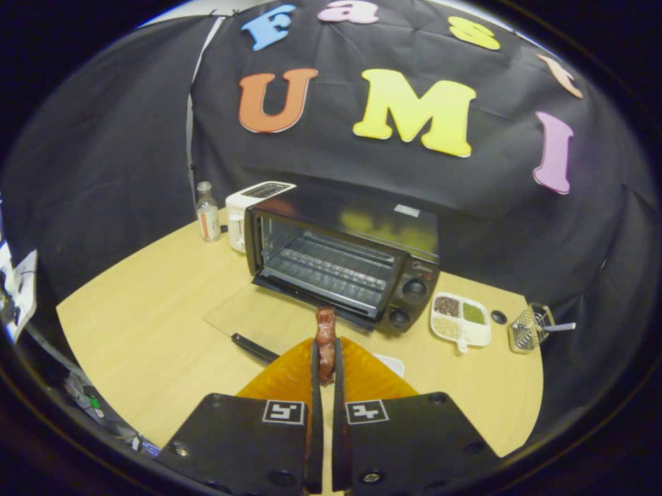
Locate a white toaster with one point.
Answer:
(244,206)

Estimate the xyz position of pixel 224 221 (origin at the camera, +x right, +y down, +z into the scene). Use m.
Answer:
(-0.386, -0.111, 0.750)

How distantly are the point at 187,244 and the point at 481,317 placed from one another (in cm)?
82.0

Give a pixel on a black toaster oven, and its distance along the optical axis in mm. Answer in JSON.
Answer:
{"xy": [357, 261], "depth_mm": 532}

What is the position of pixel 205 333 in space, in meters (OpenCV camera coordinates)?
(-0.236, 0.184, 0.348)

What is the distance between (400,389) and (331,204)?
0.40m

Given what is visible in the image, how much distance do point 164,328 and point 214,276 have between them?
200mm

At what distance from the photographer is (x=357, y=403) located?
62 mm

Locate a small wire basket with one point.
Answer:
(530, 328)

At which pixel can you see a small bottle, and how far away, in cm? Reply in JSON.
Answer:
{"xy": [208, 213], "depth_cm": 55.8}

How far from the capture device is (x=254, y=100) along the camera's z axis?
60.3cm

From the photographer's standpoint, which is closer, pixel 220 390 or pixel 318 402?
pixel 318 402

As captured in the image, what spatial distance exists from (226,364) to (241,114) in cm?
87.4

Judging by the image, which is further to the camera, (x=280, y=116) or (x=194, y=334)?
(x=280, y=116)

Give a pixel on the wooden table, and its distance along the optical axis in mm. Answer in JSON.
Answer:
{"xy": [153, 331], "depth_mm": 314}

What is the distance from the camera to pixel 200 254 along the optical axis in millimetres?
556

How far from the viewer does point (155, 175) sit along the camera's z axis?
678mm

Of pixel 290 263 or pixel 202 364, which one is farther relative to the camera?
pixel 290 263

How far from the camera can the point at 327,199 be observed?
1.492 ft

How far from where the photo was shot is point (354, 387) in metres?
0.08

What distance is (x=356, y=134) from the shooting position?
0.59m

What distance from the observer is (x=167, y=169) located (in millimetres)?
723
